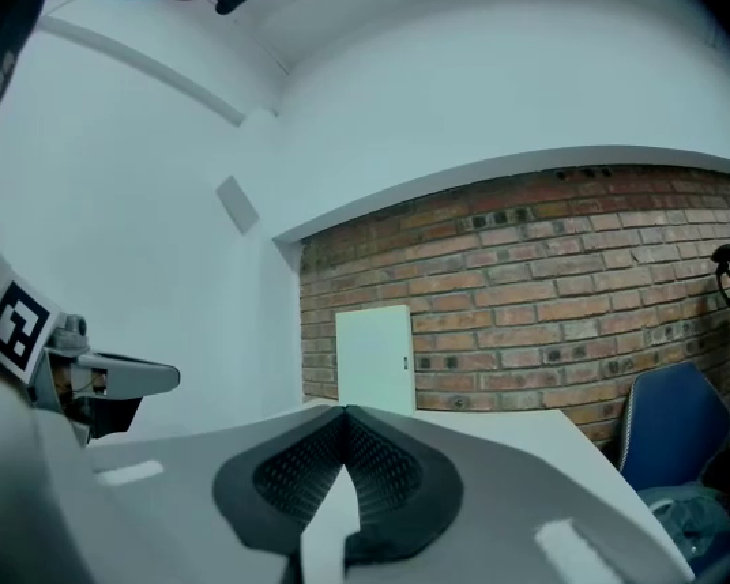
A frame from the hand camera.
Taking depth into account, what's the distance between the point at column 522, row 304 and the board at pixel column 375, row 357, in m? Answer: Approximately 0.440m.
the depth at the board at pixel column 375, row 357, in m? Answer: Approximately 0.590m.
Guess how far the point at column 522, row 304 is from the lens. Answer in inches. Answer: Approximately 19.5in.
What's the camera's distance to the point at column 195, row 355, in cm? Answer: Approximately 54.8cm.
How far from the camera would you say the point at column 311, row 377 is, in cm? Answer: Approximately 75.9cm.
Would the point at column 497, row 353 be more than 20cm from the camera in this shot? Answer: Yes.
